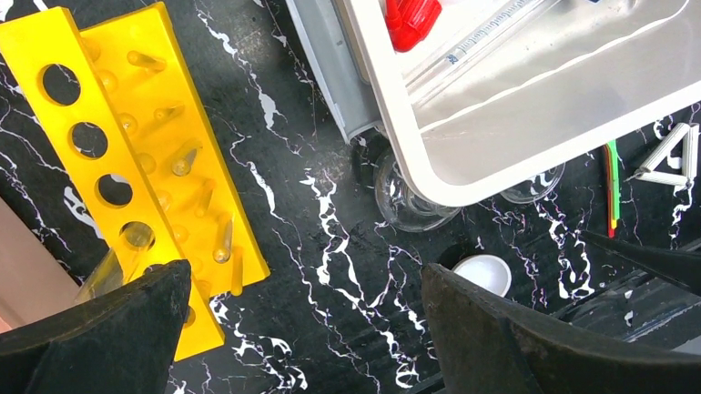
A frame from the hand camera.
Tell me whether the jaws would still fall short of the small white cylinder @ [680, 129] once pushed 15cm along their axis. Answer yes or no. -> yes
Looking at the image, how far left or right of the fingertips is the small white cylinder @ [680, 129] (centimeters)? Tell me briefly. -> Measured left/right from the fingertips, the small white cylinder @ [680, 129] sits 35.5cm to the right.
